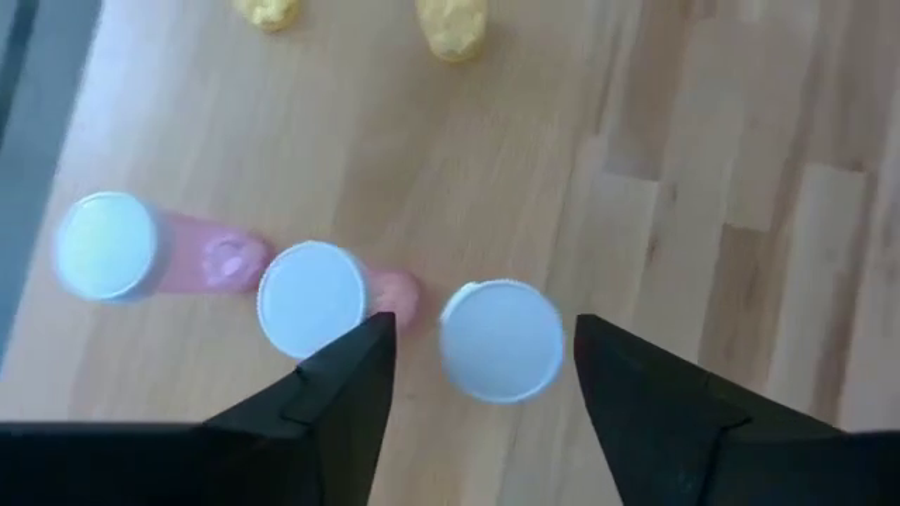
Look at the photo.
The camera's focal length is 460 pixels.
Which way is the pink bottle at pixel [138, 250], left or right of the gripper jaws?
Left.
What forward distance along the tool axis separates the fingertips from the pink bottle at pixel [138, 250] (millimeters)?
5 millimetres.
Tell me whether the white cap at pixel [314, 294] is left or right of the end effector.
Left.
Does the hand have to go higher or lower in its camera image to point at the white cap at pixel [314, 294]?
Up.
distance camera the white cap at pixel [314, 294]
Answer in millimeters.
102 millimetres.
